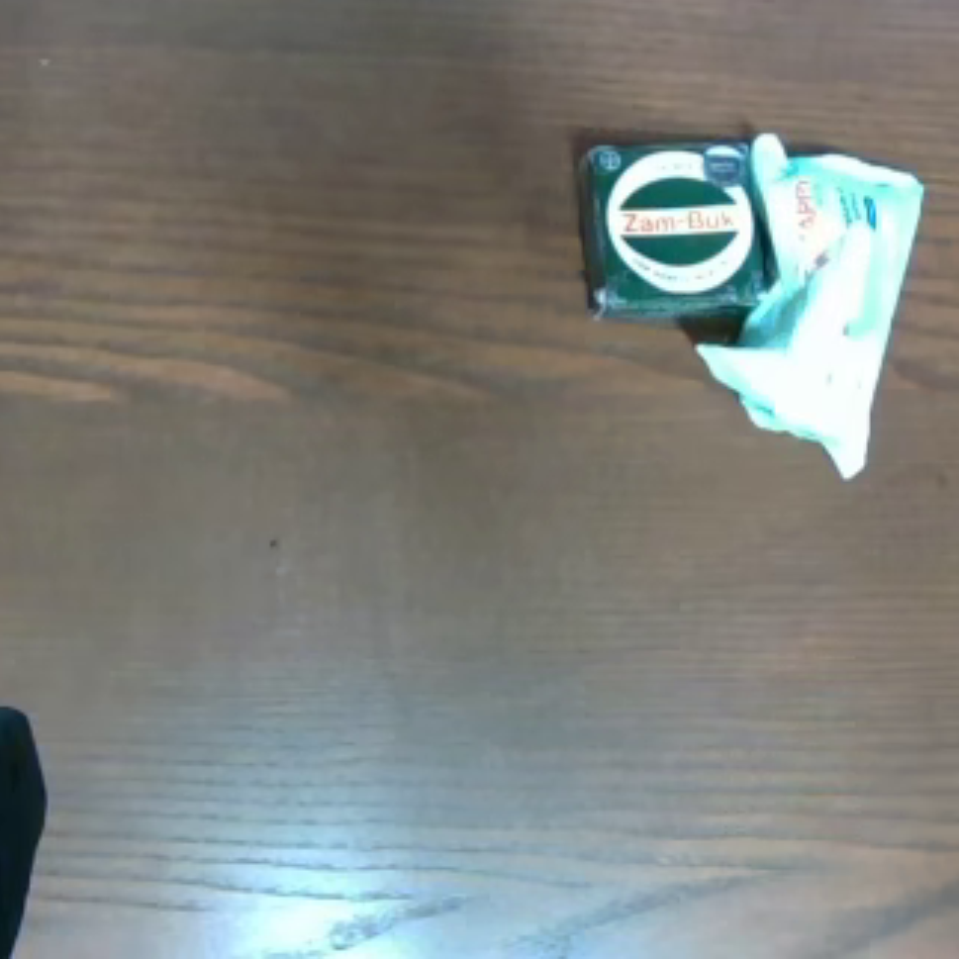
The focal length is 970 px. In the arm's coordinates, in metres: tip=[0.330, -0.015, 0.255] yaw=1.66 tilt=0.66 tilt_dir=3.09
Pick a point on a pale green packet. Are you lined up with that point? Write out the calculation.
Pale green packet: pixel (803, 366)
Where the gripper would land if it went straight down: (414, 656)
Offset right in the image ≈ 0.136 m
Offset up in the image ≈ 0.103 m
Image right, in the arm's axes = (cos(yaw), sin(yaw)) = (cos(1.66), sin(1.66)) = (-0.089, 0.996)
Image up, in the arm's axes = (-sin(yaw), cos(yaw)) = (-0.996, -0.089)
Move = offset right * image right + offset up * image up = 0.136 * (-0.089, 0.996) + 0.103 * (-0.996, -0.089) = (-0.115, 0.126) m
New position = tip + move = (0.330, -0.015) + (-0.115, 0.126) = (0.215, 0.111) m
Distance to move = sqrt((-0.115)^2 + 0.126^2) = 0.171 m
Lined up (within 0.02 m)? 0.171 >= 0.02, so no
